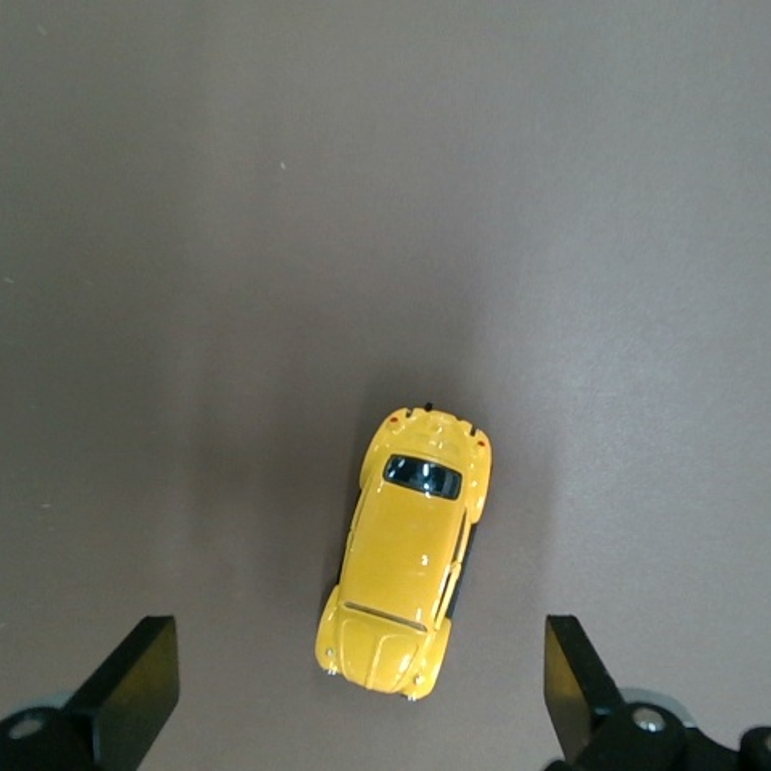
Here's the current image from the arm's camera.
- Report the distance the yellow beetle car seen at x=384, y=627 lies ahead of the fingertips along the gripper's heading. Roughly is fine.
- Approximately 5 cm.
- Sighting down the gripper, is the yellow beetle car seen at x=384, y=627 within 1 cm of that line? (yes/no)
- No.
